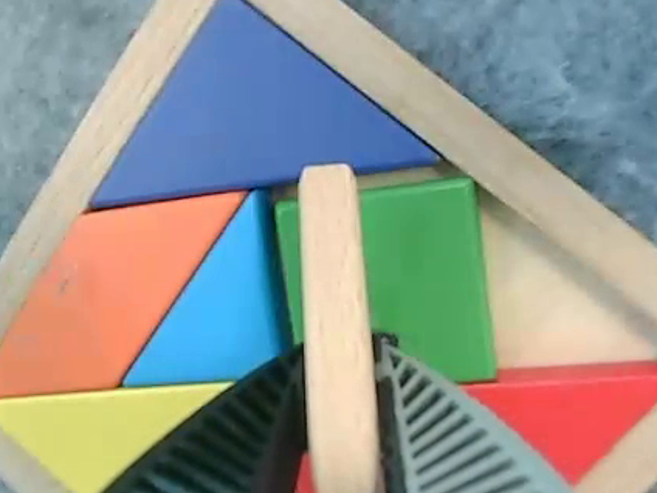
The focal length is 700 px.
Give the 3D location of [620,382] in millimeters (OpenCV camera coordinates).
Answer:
(49, 23, 116)

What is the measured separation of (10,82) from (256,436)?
9.6 centimetres

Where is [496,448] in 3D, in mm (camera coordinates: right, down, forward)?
(23, 27, 94)

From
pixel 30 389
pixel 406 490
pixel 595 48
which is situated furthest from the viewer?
pixel 30 389

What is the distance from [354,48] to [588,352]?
0.067 m

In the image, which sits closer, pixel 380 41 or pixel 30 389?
pixel 380 41

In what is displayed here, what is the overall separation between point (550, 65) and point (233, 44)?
0.055 m

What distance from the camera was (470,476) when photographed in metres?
0.089

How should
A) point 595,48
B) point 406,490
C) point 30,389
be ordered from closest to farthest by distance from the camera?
point 406,490
point 595,48
point 30,389

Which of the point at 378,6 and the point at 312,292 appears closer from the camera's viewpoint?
the point at 312,292

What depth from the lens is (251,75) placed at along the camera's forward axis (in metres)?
0.125

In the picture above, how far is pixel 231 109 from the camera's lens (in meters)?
0.127

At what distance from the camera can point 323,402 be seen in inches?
3.94

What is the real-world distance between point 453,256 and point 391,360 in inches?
0.81

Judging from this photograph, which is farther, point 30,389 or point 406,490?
point 30,389

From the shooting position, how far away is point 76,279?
0.139 meters

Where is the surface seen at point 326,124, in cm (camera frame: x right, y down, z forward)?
(0.0, -2.1, 12.2)

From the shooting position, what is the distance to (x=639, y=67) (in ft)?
0.376

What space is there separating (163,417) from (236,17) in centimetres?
7.7

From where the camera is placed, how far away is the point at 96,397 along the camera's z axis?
0.464 feet

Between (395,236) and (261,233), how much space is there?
25 millimetres

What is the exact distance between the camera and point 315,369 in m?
0.101

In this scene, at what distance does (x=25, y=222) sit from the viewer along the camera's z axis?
14.2 cm
